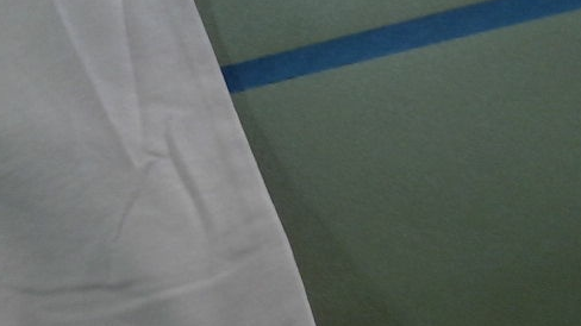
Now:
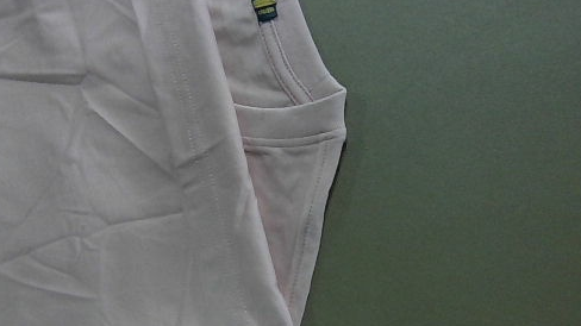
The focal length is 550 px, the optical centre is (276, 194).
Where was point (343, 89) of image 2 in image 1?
out of view
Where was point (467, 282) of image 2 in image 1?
out of view
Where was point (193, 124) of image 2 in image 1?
out of view
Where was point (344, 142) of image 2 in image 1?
out of view
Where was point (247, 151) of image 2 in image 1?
out of view
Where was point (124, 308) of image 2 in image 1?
out of view
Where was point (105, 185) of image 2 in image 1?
out of view
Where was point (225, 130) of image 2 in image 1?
out of view
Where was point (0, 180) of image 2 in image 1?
out of view
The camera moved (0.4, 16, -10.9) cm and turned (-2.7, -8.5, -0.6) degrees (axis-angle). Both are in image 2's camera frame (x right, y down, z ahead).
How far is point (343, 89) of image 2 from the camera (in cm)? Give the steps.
In image 1: out of view, so can't triangulate
Depth by eye ≈ 27.2 cm
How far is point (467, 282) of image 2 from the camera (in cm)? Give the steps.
In image 1: out of view, so can't triangulate
Depth by eye ≈ 25.3 cm
